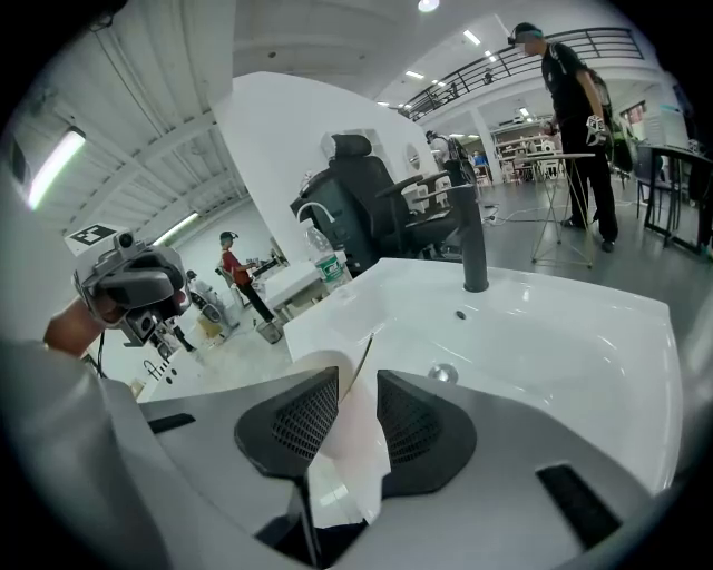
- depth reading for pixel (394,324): 315 mm
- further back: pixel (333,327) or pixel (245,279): pixel (245,279)
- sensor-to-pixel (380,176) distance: 1060 mm
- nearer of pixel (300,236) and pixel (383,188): pixel (383,188)
